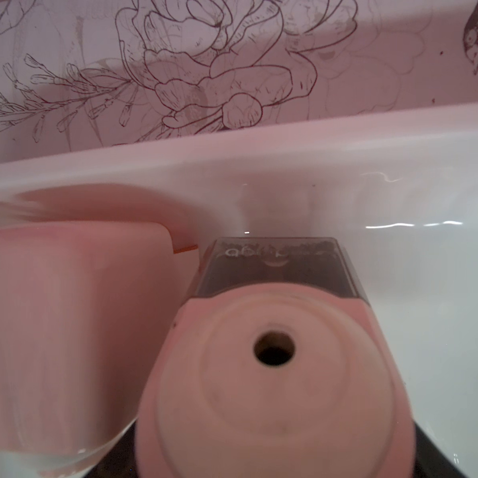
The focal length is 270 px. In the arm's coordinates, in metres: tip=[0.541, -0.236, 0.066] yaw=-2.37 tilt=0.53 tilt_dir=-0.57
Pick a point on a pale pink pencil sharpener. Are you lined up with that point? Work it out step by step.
Pale pink pencil sharpener: pixel (231, 399)
Spot straight below the gripper: (287, 341)
Error right in the image: about -0.002 m
Error up in the image: about 0.018 m (measured parallel to the ground, though from here the point appears below the landing spot)
Image right, in the arm's axes = (cos(yaw), sin(yaw)) = (cos(-2.37), sin(-2.37)) = (-0.717, -0.697)
Image up, in the arm's axes = (-sin(yaw), cos(yaw)) = (0.697, -0.717)
Move = error right * image right + error up * image up = -0.002 * (-0.717, -0.697) + 0.018 * (0.697, -0.717) = (0.014, -0.012) m
Target = tip + move = (0.541, -0.236) + (0.014, -0.012) = (0.555, -0.248) m
Distance to move = sqrt(0.014^2 + (-0.012)^2) = 0.018 m
Lined up (within 0.02 m)? 0.018 < 0.02, so yes
